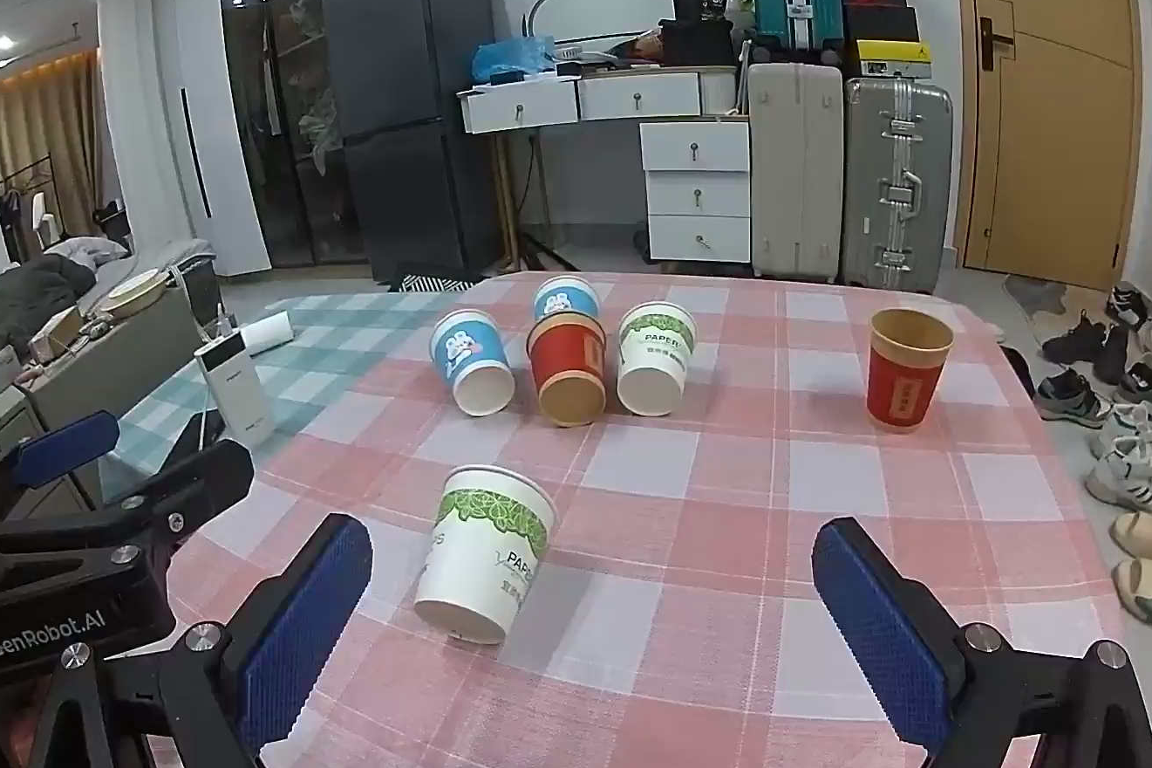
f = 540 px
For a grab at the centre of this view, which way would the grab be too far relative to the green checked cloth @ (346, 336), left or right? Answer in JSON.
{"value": "right"}
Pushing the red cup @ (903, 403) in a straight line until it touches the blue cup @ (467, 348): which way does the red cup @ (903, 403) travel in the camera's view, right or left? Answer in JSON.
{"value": "left"}
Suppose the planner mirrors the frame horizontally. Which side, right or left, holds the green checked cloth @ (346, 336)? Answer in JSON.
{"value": "right"}
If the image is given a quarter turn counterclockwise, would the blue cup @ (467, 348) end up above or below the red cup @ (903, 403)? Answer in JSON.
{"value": "below"}
